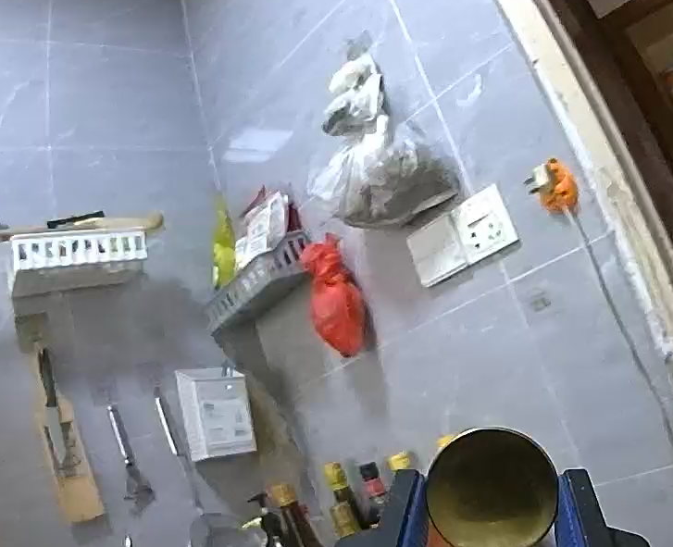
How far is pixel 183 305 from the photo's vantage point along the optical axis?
3.603ft

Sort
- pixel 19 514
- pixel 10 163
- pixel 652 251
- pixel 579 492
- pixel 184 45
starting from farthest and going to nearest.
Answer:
pixel 184 45, pixel 10 163, pixel 19 514, pixel 652 251, pixel 579 492

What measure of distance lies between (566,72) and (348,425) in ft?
2.233

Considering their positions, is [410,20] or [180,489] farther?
[180,489]

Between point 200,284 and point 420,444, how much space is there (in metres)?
0.555

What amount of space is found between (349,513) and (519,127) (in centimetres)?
64.6

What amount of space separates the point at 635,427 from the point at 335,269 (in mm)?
518

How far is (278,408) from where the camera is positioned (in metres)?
1.099

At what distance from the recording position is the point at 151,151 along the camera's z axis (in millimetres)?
1196

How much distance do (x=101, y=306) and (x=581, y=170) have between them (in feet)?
2.725

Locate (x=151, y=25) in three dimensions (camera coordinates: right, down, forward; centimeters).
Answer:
(-51.3, -64.1, 133.6)

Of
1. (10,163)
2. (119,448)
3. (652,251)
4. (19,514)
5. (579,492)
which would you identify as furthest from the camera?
(10,163)

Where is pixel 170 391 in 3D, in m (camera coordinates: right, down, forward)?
(-0.312, 0.206, 1.005)

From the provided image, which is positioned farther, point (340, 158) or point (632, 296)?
point (340, 158)

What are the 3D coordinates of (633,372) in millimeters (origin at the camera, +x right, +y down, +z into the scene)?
(355, 117, 612)

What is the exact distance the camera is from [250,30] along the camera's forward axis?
46.08 inches

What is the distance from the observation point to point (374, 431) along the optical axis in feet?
3.091

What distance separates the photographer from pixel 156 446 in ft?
3.090

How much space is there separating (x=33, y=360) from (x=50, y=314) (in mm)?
89

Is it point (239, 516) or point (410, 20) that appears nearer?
point (410, 20)

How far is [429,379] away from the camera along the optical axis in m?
0.845

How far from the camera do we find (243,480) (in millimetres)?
983

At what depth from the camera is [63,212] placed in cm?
101.2
